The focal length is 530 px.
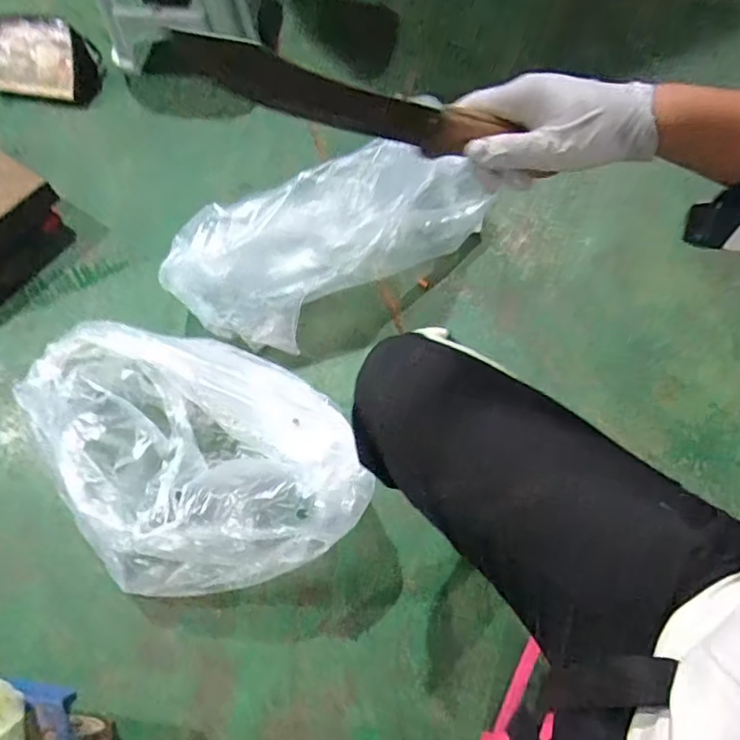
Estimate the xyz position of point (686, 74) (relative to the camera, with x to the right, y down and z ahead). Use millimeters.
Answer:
(1030, -964, 1725)

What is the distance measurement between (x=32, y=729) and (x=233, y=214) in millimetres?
773

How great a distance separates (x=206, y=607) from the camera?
85.5cm

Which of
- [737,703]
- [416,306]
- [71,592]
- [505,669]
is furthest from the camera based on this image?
[416,306]

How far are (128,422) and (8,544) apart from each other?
33.8 cm

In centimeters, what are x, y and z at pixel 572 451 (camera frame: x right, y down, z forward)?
(17.2, 6.9, 44.9)

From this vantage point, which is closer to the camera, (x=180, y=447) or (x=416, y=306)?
(x=180, y=447)

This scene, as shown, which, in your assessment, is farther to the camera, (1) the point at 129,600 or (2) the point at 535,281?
(2) the point at 535,281

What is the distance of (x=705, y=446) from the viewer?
944 millimetres

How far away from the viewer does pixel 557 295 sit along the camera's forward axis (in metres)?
1.122

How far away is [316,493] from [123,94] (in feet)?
4.067

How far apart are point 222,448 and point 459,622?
49.8 cm

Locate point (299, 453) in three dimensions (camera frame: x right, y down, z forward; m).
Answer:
(-0.107, 0.125, 0.794)

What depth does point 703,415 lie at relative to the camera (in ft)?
3.187

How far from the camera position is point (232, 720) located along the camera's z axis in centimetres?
78.0

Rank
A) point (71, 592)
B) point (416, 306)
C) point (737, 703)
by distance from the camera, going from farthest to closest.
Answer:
1. point (416, 306)
2. point (71, 592)
3. point (737, 703)

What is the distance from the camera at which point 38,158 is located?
1.382 m

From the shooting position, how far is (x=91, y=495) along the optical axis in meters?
0.756

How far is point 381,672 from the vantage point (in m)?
0.801

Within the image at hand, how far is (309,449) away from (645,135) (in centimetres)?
58.8

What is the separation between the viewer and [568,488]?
0.440m

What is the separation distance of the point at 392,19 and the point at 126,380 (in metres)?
1.370

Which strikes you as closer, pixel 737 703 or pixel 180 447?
pixel 737 703
